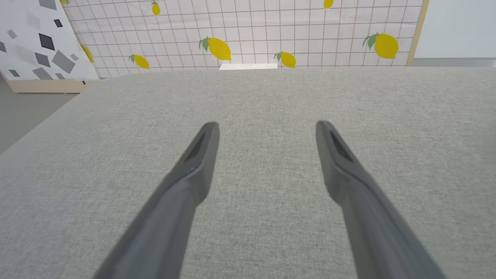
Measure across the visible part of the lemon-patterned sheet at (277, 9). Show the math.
Real size ≈ 127.0 cm
Endpoints: (65, 9), (420, 9)
Size in the image = 420 - 65 = 355 px
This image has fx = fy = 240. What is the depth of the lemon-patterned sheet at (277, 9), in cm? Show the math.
Distance = focal length · real size / size in the image = 240 · 127.0 / 355 = 85.9 cm
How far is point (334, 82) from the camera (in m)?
0.344
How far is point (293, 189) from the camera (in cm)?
19.9
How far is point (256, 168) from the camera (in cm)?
22.1
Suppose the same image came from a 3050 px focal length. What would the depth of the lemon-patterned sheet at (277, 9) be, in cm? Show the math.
Distance = focal length · real size / size in the image = 3050 · 127.0 / 355 = 1091.1 cm
